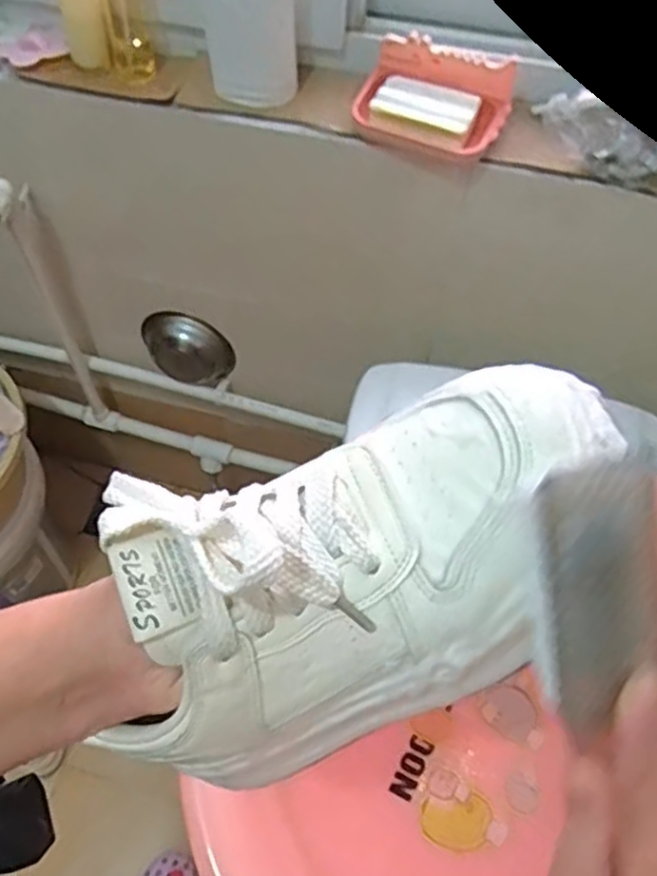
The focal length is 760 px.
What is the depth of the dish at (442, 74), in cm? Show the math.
Edges: (365, 80), (508, 117)
Actual size ≈ 14.0 cm
Size in the image = √((508 − 365)² + (117 − 80)²) = 148 px
Distance from the camera = focal length × actual size ÷ size in the image = 760 × 14.0 ÷ 148 = 71.9 cm
